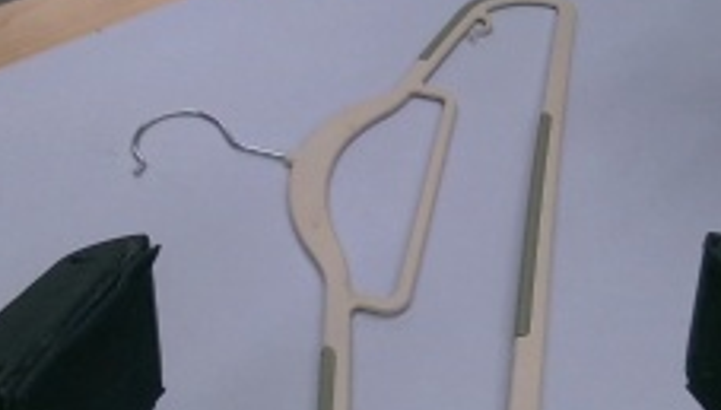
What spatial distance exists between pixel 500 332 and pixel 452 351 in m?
0.023

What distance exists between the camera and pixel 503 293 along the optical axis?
296 mm

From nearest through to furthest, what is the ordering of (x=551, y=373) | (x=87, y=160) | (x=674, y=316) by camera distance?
(x=551, y=373) → (x=674, y=316) → (x=87, y=160)

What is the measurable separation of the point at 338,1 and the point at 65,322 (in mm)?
403

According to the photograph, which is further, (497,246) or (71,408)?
(497,246)

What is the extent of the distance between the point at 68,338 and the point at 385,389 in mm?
204

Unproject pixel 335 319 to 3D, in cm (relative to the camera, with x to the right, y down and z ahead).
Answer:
(-1.0, 4.7, 27.9)

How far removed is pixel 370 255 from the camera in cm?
30.6

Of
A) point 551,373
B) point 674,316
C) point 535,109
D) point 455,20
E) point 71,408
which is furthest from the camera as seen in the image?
point 455,20

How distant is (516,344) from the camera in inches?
10.77

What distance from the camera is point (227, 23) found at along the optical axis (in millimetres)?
423

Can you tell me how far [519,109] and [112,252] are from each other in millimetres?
325

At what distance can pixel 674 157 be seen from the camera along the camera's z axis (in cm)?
36.6

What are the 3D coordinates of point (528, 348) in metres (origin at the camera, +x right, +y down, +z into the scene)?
(0.067, 0.057, 0.273)

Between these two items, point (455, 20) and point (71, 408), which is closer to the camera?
point (71, 408)

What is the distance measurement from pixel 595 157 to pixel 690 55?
0.425 ft

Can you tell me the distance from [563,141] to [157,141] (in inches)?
8.31

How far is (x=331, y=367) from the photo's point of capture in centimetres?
26.2

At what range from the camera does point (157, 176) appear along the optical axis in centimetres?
33.1

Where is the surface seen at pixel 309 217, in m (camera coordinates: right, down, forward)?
(-0.023, 0.006, 0.315)

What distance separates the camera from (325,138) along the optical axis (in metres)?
0.351

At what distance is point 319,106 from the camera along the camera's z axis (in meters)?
0.374
